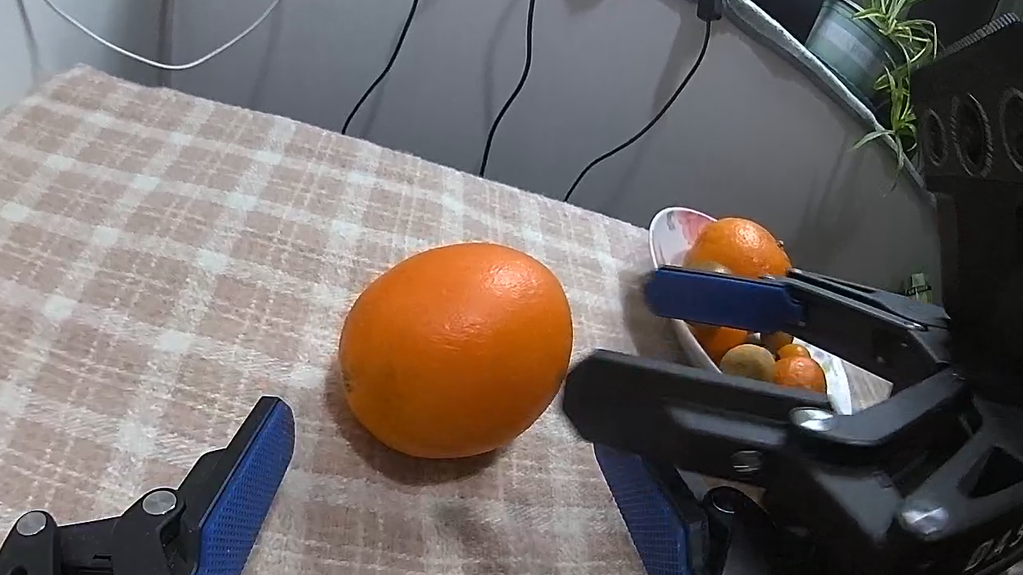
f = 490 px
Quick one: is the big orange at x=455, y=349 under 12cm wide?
yes
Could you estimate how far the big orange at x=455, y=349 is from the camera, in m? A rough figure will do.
0.12m
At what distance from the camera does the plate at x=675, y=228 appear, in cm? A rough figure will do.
27cm
